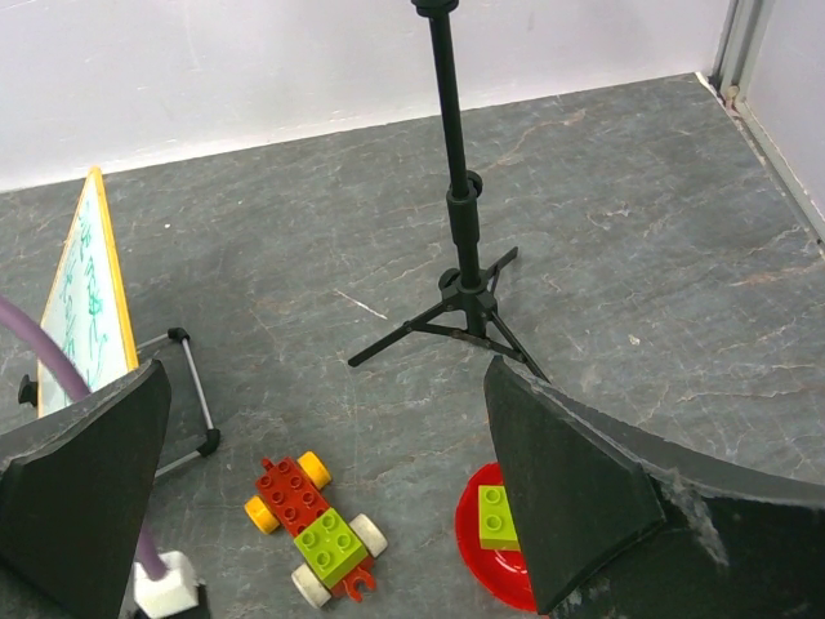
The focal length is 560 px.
To bring the tool in line with the whiteboard seen at column 87, row 316, nudge it left.
The distance from the camera to the whiteboard seen at column 87, row 316 comes out to 16.5 inches.
In this image, the black tripod seen at column 465, row 284 sits on the gripper's right.
